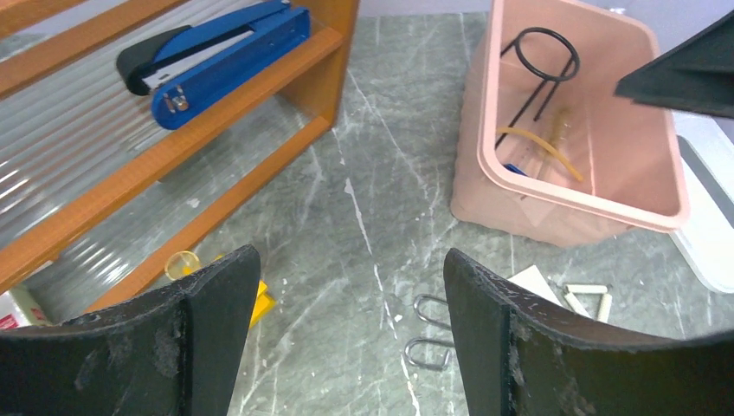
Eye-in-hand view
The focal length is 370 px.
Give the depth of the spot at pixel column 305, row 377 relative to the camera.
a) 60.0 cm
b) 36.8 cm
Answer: b)
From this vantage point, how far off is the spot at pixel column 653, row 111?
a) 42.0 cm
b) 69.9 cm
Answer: a)
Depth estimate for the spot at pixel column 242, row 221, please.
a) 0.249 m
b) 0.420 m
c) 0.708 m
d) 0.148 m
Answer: b)
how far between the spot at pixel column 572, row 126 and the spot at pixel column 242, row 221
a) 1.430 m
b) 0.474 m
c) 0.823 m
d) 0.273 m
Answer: b)
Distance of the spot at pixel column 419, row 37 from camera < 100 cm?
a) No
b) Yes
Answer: b)
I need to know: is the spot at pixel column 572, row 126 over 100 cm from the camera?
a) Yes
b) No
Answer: b)
